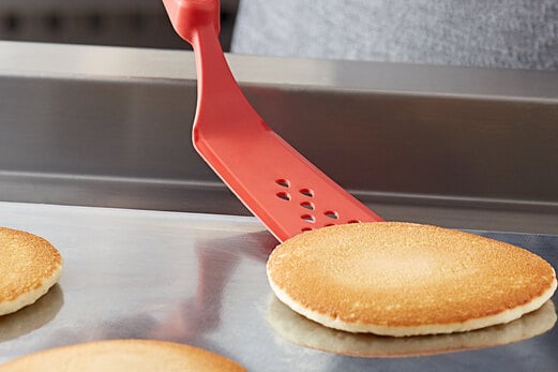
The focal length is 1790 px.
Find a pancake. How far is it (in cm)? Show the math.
Location: (406, 278)
Edges: (267, 271), (556, 284)
Span in pixels = √((556 - 267)² + (284 - 271)²) = 289 px
Physical span ≈ 12.3 cm
Distance from the camera = focal length · physical span / span in pixels = 1790 · 12.3 / 289 = 76.2 cm
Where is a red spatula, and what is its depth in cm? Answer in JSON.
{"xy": [234, 115], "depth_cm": 87.1}
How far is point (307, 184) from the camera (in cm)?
83.5
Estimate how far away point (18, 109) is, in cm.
93.1
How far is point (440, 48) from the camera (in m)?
1.05
